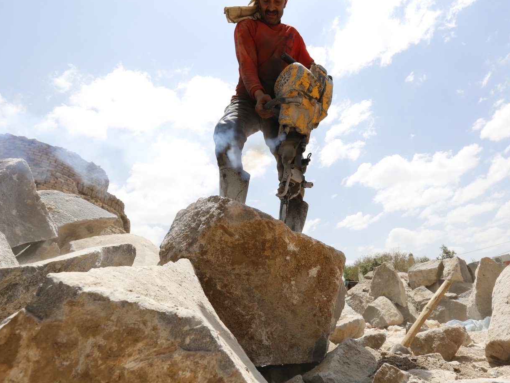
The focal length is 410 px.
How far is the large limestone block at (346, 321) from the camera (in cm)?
320.1
